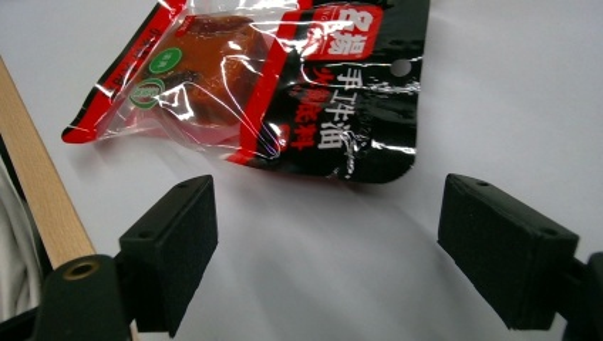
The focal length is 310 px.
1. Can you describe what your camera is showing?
A shiny, partly transparent food packet with black and red printing lies on a pale surface, with my two black gripper fingers in the foreground.
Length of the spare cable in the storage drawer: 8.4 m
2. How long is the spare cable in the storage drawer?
The spare cable in the storage drawer is 8.4 m long.
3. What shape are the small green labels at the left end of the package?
Round or oval
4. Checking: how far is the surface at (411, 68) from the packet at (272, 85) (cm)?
6.1 centimetres
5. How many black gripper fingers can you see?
Two
